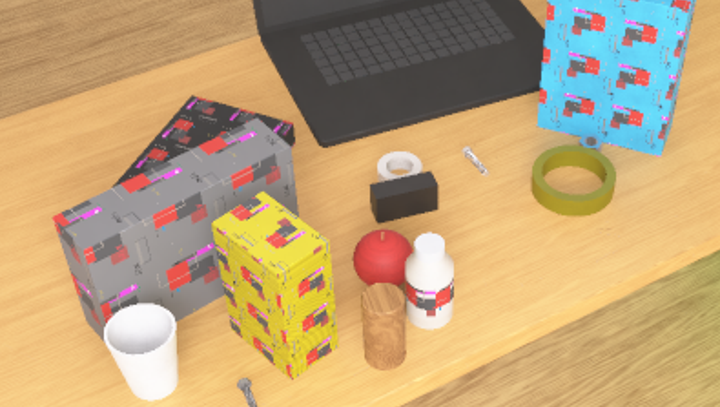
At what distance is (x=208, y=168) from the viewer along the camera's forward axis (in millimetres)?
1193

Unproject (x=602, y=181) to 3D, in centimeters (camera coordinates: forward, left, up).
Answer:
(138.2, -28.7, 2.7)

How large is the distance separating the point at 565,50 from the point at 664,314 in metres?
1.054

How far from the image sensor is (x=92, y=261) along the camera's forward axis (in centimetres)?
113.1

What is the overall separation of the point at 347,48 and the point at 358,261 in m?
0.417

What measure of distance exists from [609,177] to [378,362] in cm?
37.3

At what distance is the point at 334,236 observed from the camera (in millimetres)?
1335

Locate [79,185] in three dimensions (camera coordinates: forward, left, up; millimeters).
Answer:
(1412, 322, 19)

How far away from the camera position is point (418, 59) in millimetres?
1547

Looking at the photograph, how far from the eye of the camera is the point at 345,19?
161.8 centimetres

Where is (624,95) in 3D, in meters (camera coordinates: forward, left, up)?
(1.376, -0.311, 0.128)

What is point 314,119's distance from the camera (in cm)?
146.6

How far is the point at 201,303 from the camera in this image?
49.59 inches

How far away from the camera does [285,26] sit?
1603 mm

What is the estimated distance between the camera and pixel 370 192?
52.80 inches
